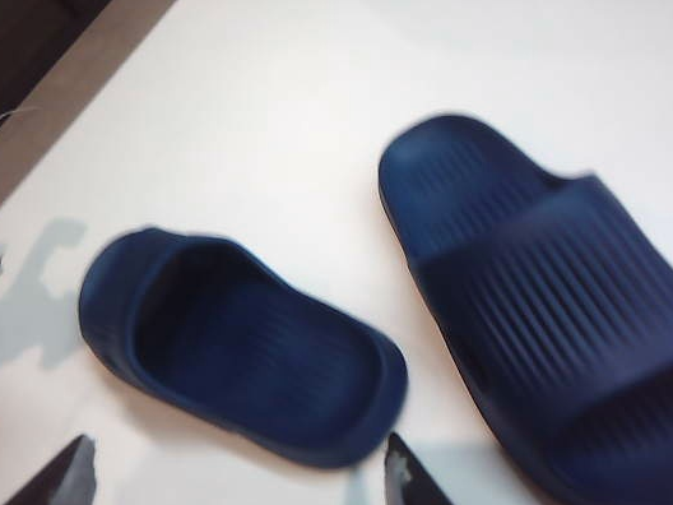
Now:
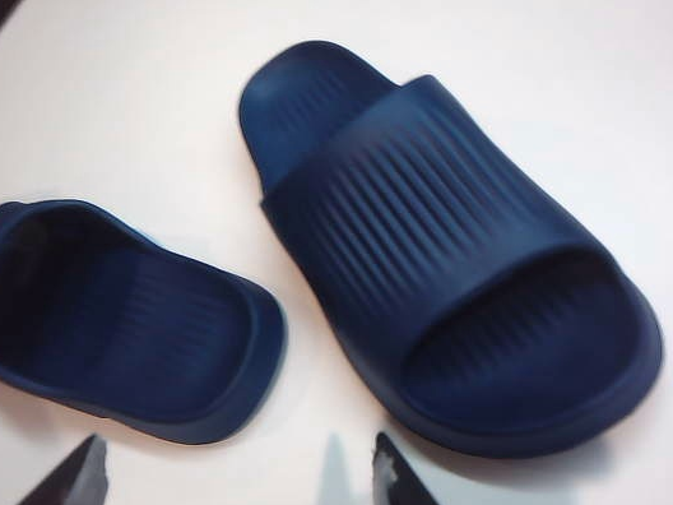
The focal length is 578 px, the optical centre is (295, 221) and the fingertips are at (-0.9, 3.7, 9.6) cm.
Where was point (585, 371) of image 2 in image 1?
out of view
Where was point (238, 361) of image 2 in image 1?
[367, 404]
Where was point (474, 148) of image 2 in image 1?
[640, 250]
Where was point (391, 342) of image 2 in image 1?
[543, 416]
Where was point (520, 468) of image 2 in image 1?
out of view
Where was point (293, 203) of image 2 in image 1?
[454, 277]
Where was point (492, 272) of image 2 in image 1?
[652, 366]
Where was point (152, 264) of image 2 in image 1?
[284, 301]
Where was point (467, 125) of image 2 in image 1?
[632, 228]
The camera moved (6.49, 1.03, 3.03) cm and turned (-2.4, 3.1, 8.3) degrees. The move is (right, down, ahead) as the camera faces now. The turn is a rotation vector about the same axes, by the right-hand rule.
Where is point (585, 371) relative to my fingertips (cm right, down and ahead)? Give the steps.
Same point in image 1: out of view, so can't triangulate
Estimated depth ≈ 20.7 cm
Right of the camera = (x - centre x) · depth / focal length = (585 - 295) · 20.7 / 578 = 10.4 cm
Down from the camera = (y - centre y) · depth / focal length = (371 - 221) · 20.7 / 578 = 5.4 cm
From the fingertips = (right, down, depth) - fingertips = (10.4, 5.4, 20.7) - (-0.9, 3.7, 9.6) = (11.3, 1.7, 11.1) cm
Is that point where the fingertips would close? no
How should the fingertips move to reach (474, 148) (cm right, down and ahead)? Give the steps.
Same point in image 1: (640, 250)
Lens distortion: small
Without the rotation = (640, 250) rotated by (2.4, -3.1, -8.3) degrees = (598, 179)
Disparity in x = 598 - 474 = 124 px
Pixels from centre = 598 - 295 = 303 px
Depth = (focal length · move right - pixels from centre · move ahead) / disparity = (578 · 6.49 - 303 · 3.03) / 124 = (3751.22 - 918.09) / 124 = 2833.13 / 124 = 22.8 cm
Right of the camera = (x - centre x) · depth / focal length = (474 - 295) · 22.8 / 578 = 7.1 cm
Down from the camera = (y - centre y) · depth / focal length = (148 - 221) · 22.8 / 578 = -2.9 cm
From the fingertips = (right, down, depth) - fingertips = (7.1, -2.9, 22.8) - (-0.9, 3.7, 9.6) = (8.0, -6.6, 13.2) cm
Is that point where the fingertips would close? no
